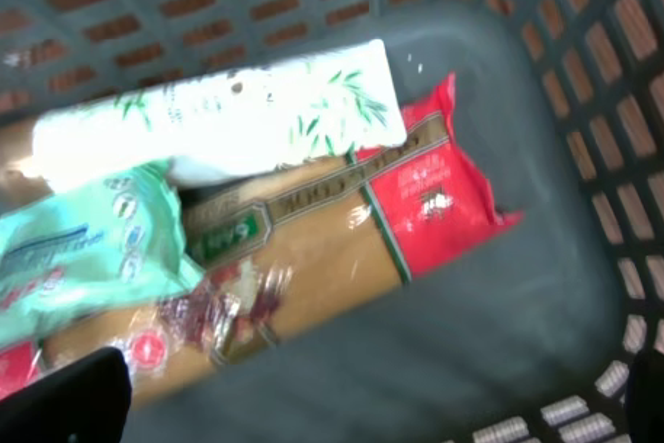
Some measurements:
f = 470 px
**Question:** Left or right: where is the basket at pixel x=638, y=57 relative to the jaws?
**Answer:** right

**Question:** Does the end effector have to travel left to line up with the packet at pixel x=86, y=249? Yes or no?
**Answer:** yes

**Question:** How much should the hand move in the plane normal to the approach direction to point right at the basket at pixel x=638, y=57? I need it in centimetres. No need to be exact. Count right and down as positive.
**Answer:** (11, -4)

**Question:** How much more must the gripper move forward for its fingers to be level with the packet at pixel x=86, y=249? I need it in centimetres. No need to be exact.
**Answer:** 12

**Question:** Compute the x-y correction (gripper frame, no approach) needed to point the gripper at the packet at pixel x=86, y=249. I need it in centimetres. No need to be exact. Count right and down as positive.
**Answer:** (-13, 4)

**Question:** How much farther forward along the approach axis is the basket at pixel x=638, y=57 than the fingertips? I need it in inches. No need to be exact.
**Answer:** 5

